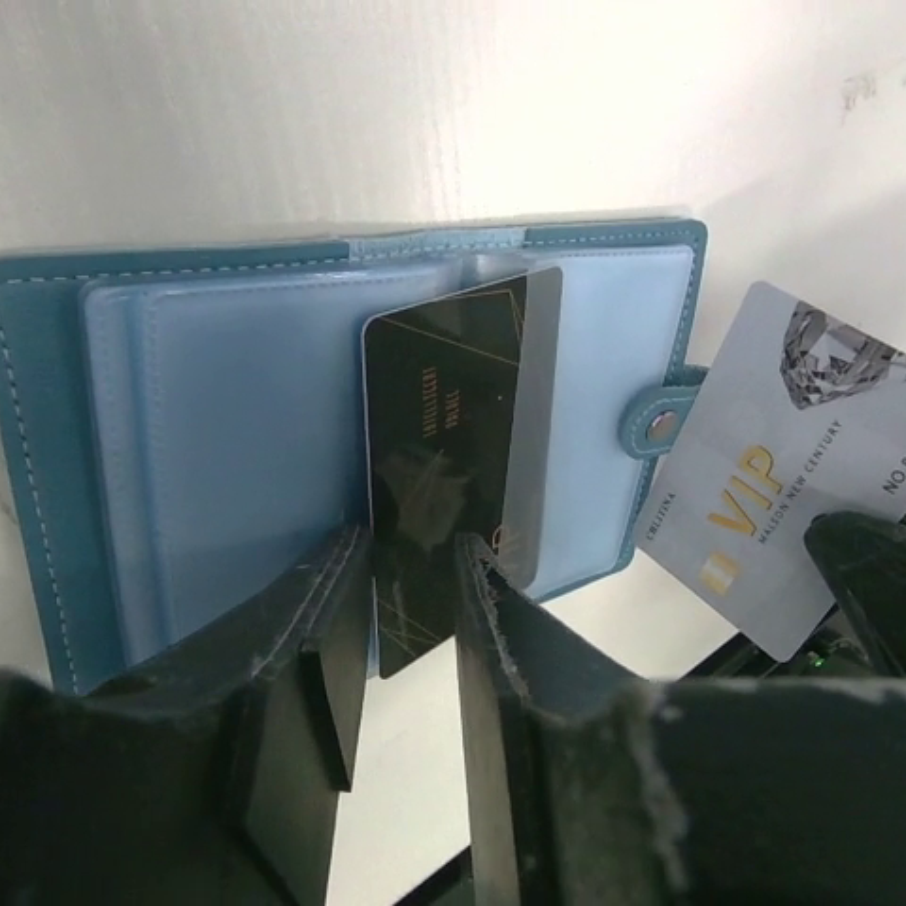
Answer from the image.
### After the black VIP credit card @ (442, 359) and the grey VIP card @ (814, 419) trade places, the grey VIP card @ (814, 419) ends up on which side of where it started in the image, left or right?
Left

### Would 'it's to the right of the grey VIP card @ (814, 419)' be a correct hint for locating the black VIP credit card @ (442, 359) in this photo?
No

